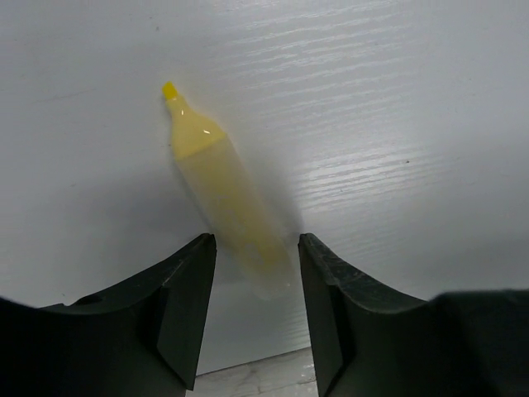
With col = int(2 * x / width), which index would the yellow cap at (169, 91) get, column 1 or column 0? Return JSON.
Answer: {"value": "column 0"}
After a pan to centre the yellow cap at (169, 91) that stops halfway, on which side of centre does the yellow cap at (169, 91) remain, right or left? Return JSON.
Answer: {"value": "left"}
